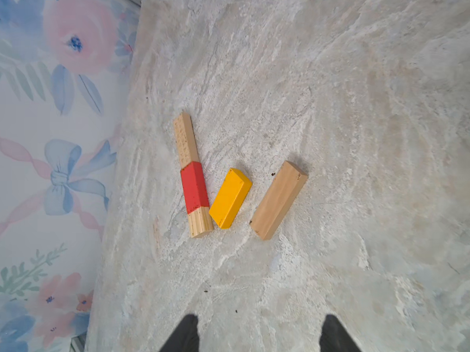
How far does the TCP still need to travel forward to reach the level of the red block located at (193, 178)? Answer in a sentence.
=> Depth-wise, along the approach, the red block located at (193, 178) lies in front of the fingers by 25.2 cm.
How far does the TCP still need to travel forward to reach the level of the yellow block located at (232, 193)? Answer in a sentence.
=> Depth-wise, along the approach, the yellow block located at (232, 193) lies in front of the fingers by 20.2 cm.
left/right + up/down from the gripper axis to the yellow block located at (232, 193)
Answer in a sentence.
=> The gripper should go 3.6 cm to the left and 6.3 cm down.
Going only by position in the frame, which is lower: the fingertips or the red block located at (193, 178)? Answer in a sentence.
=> In the frame, the fingertips appear lower than the red block located at (193, 178).
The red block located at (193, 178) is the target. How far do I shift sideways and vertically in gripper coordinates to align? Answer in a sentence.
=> The gripper should go 9.4 cm to the left and 7.1 cm down.
